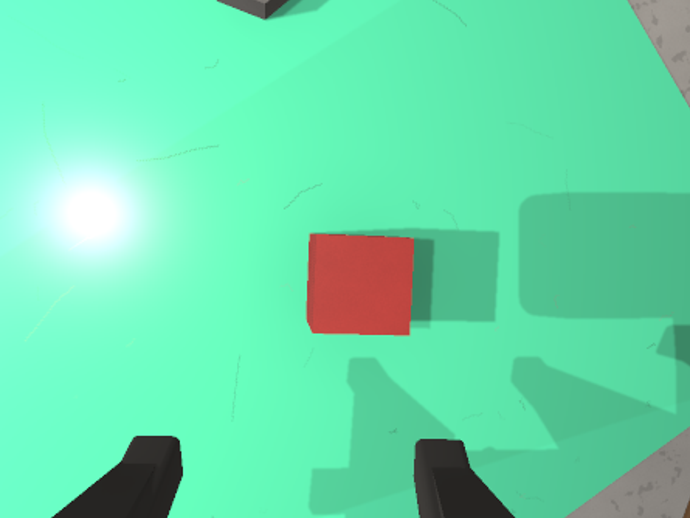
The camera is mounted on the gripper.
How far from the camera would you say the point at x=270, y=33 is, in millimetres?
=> 272 millimetres.
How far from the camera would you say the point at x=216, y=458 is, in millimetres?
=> 278 millimetres.
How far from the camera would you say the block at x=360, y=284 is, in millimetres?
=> 243 millimetres.
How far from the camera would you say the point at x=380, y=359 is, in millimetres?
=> 286 millimetres.
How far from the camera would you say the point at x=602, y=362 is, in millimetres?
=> 300 millimetres.
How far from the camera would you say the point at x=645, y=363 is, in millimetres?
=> 303 millimetres.
